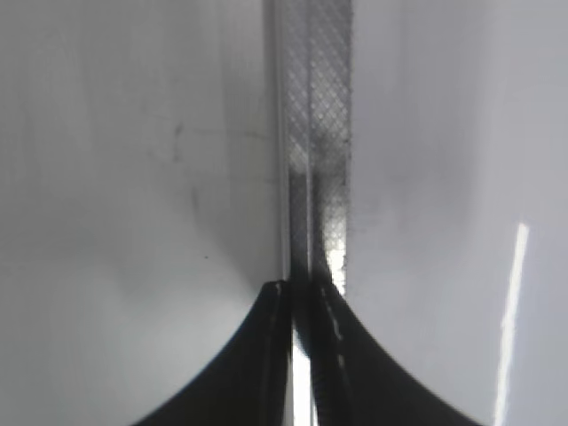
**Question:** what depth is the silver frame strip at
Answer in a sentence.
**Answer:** The camera is 4.3 inches from the silver frame strip.

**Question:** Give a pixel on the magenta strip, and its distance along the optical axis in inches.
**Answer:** I can't spot any magenta strip.

